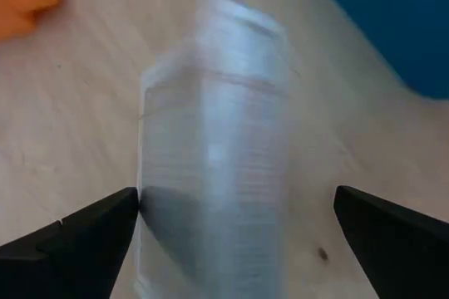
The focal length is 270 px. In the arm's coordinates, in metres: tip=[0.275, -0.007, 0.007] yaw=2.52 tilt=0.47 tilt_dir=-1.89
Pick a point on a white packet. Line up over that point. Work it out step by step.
White packet: pixel (150, 199)
Where the gripper would land: (237, 194)
Error right in the image ≈ -0.032 m
Error up in the image ≈ -0.001 m
Image right, in the arm's axes = (cos(yaw), sin(yaw)) = (cos(2.52), sin(2.52)) = (-0.813, 0.582)
Image up, in the arm's axes = (-sin(yaw), cos(yaw)) = (-0.582, -0.813)
Move = error right · image right + error up · image up = -0.032 · (-0.813, 0.582) + (-0.001) · (-0.582, -0.813) = (0.027, -0.018) m
Target = tip + move = (0.275, -0.007) + (0.027, -0.018) = (0.302, -0.025) m
Length of the move = √(0.027² + (-0.018)²) = 0.032 m
Lined up before moving (within 0.02 m)? 0.032 ≥ 0.02, so no
